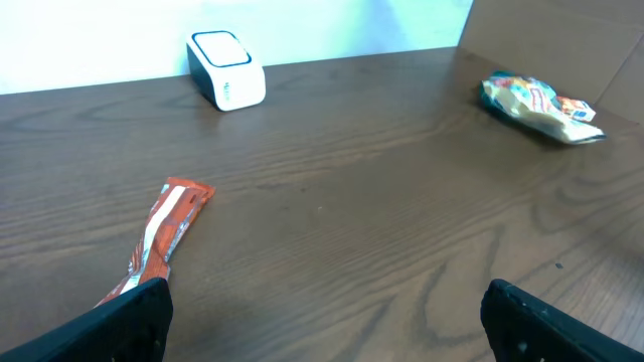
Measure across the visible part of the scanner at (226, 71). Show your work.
Real size ≈ 13.5 cm
Endpoints: (220, 31), (233, 110)
Apparent size = √((233 − 220)² + (110 − 31)²) = 80 px
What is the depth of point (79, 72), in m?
0.51
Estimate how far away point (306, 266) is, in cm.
31.6
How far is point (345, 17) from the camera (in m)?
0.72
